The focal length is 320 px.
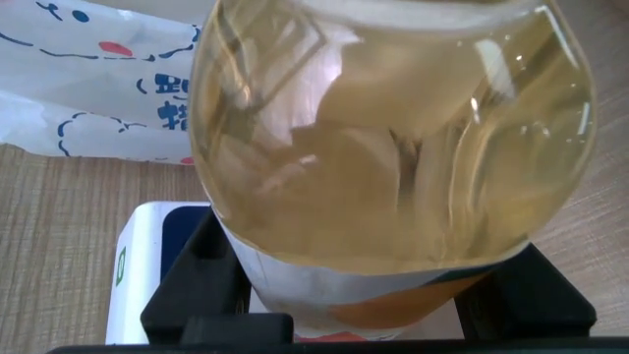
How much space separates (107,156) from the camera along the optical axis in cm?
19.6

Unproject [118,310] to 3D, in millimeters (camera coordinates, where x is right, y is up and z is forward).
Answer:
(-85, -59, 138)

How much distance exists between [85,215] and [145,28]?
10.5 cm

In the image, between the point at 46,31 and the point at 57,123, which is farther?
the point at 57,123

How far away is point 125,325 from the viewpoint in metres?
0.124

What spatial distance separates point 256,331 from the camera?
6.3 cm

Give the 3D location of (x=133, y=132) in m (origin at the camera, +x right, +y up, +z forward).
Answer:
(-0.109, 0.026, 0.194)

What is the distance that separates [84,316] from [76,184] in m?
0.072

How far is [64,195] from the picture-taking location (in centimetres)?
17.3

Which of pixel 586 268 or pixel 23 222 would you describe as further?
pixel 586 268

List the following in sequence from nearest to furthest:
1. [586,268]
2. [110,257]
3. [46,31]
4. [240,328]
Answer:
[240,328], [46,31], [110,257], [586,268]

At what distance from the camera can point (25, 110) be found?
16.3 cm

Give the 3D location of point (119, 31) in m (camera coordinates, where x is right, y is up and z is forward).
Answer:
(-0.089, 0.066, 0.146)

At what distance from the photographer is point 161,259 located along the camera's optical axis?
13.3cm

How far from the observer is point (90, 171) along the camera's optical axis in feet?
0.614

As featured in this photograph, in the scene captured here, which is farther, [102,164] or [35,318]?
[102,164]

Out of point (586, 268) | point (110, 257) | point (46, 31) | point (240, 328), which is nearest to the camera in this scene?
point (240, 328)

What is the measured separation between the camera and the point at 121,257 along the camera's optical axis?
0.503ft

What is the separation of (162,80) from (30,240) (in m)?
0.103

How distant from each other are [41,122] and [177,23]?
0.302 feet

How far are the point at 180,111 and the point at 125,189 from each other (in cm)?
5.8

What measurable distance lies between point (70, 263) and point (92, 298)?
0.070ft

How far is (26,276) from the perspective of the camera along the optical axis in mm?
148
